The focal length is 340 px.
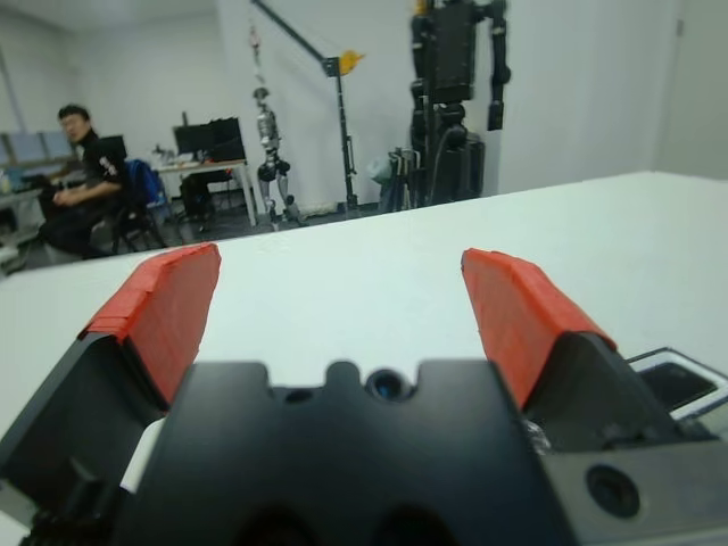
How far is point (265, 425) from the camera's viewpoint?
0.050 m

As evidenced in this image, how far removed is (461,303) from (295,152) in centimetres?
246.3

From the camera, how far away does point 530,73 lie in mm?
2272

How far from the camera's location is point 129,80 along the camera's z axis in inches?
113.80

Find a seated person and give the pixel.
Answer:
(91, 168)

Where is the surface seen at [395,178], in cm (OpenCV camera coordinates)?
(30.6, -64.9, 202.9)

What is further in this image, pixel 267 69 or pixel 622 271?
pixel 267 69

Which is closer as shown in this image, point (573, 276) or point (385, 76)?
point (573, 276)

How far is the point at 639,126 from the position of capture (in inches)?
95.68

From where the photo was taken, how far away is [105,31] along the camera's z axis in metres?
2.768

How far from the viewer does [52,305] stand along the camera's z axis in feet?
1.517

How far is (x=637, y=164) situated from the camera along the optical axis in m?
2.541

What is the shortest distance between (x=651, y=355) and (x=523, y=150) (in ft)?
8.966

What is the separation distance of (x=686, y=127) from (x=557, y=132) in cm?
83.0

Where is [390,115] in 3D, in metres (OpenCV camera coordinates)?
(0.340, -1.246, 2.480)

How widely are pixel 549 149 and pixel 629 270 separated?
2.625 meters

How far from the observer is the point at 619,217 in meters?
0.519
